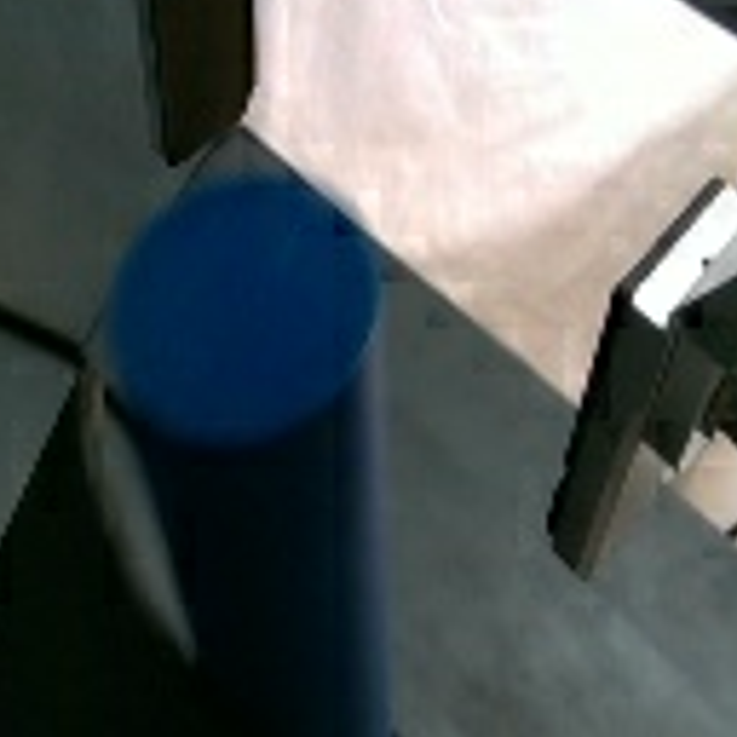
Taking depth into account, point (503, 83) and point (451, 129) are 2 in apart.
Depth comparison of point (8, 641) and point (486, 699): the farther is point (486, 699).
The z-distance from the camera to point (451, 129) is 28 in.
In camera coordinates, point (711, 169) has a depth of 23 in.
